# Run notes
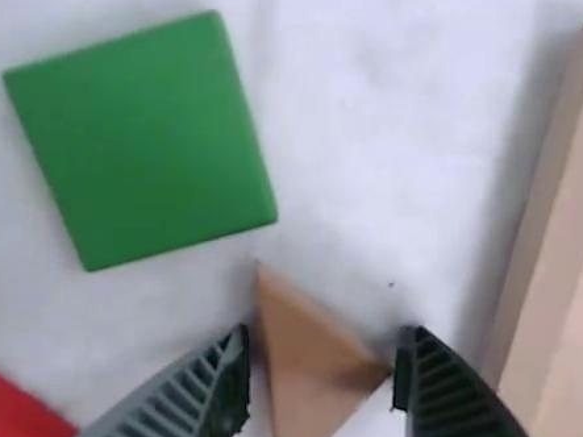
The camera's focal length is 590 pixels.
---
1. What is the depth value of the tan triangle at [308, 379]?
4.3 inches.
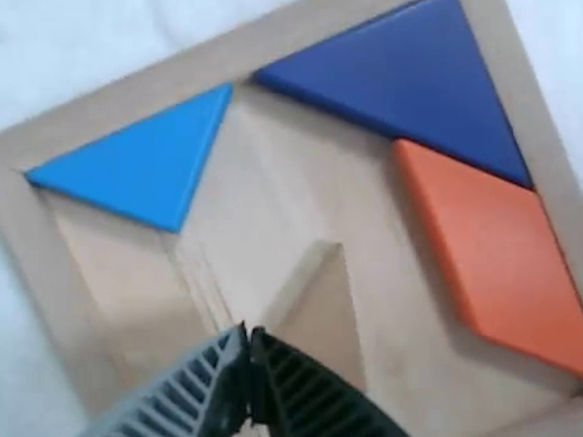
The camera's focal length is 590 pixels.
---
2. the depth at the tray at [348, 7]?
5.3 inches.
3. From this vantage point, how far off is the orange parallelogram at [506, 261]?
5.4 inches.
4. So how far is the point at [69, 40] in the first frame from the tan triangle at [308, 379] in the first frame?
2.8 inches.
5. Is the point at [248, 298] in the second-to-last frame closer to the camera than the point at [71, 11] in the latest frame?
Yes.
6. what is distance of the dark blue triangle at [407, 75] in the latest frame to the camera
5.3 inches.
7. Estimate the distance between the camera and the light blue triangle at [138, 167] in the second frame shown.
5.1 inches.
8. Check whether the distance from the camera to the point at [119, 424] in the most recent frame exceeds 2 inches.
Yes.
